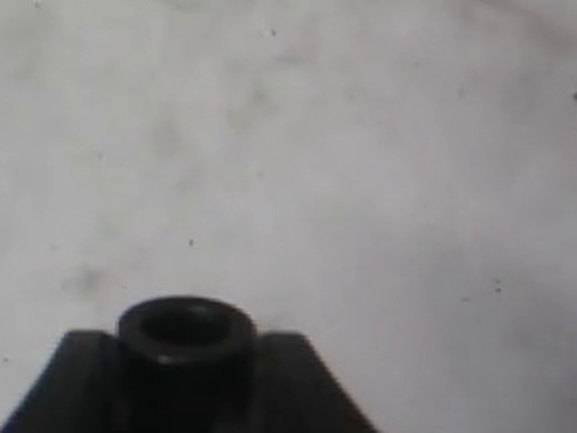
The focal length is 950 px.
- Can you tell how far the spot at x=316, y=367 is from the camera? No need to be exact.
- The spot at x=316, y=367 sits 106 millimeters from the camera.
- Between the spot at x=445, y=367 and the spot at x=166, y=377, which is nearer the lens?
- In the depth comparison of the spot at x=166, y=377 and the spot at x=445, y=367, the closer one is the spot at x=166, y=377.
- In this image, which is closer: the spot at x=209, y=422 or the spot at x=396, y=34?
- Out of the spot at x=209, y=422 and the spot at x=396, y=34, closest to the camera is the spot at x=209, y=422.
- Guess how far the spot at x=232, y=143 is from the lens. No need to be exact.
- From the lens, the spot at x=232, y=143 is about 253 millimeters away.
- Need depth of the spot at x=412, y=404 from the camera. No need to be exact.
- Measured from the camera, the spot at x=412, y=404 is 256 millimeters away.
